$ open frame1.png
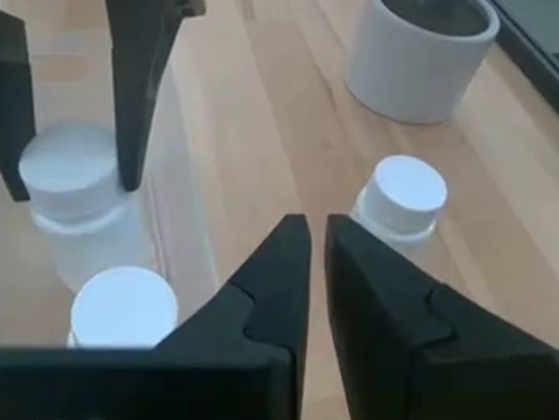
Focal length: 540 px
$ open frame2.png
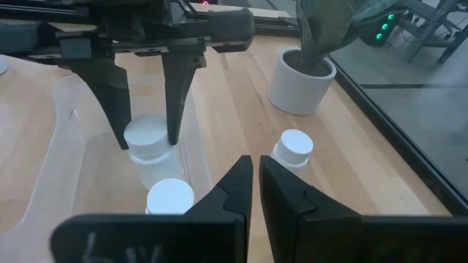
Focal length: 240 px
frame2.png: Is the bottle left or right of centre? Left.
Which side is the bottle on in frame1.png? Left.
